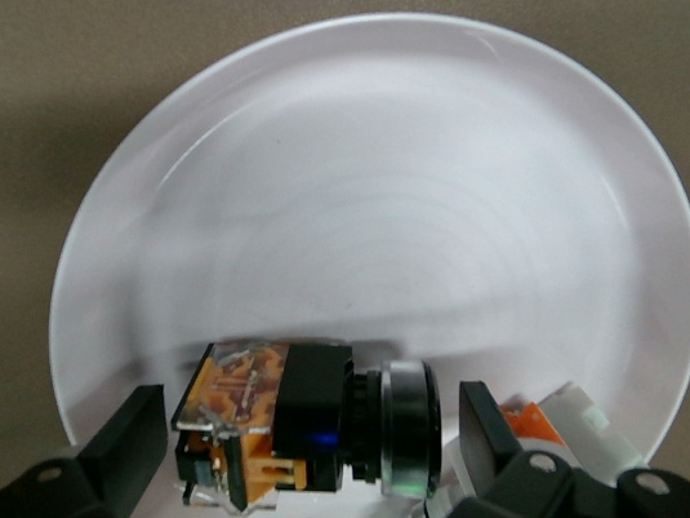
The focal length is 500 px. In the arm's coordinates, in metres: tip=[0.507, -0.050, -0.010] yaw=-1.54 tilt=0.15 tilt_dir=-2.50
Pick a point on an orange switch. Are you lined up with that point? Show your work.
Orange switch: at (277, 423)
Where the gripper would land: (311, 391)
Offset right in the image ≈ -0.008 m
Offset up in the image ≈ 0.017 m (as if seen from straight overhead; perspective puts the point's pixel below the landing spot)
Image right, in the arm's axes = (cos(yaw), sin(yaw)) = (cos(-1.54), sin(-1.54)) = (0.031, -1.000)
Image up, in the arm's axes = (-sin(yaw), cos(yaw)) = (1.000, 0.031)
Move = offset right × image right + offset up × image up = -0.008 × (0.031, -1.000) + 0.017 × (1.000, 0.031) = (0.017, 0.009) m
Target = tip + move = (0.507, -0.050) + (0.017, 0.009) = (0.524, -0.041) m
Distance to move = √(0.017² + 0.009²) = 0.019 m
Lined up (within 0.02 m)? 0.019 < 0.02, so yes
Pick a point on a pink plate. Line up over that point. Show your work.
Pink plate: at (382, 156)
Where the gripper would land: (311, 391)
Offset right in the image ≈ 0.022 m
Offset up in the image ≈ 0.078 m
Image right, in the arm's axes = (cos(yaw), sin(yaw)) = (cos(-1.54), sin(-1.54)) = (0.031, -1.000)
Image up, in the arm's axes = (-sin(yaw), cos(yaw)) = (1.000, 0.031)
Move = offset right × image right + offset up × image up = 0.022 × (0.031, -1.000) + 0.078 × (1.000, 0.031) = (0.079, -0.020) m
Target = tip + move = (0.507, -0.050) + (0.079, -0.020) = (0.586, -0.070) m
Distance to move = √(0.079² + (-0.020)²) = 0.081 m
Lined up before moving (within 0.02 m)? 0.081 ≥ 0.02, so no
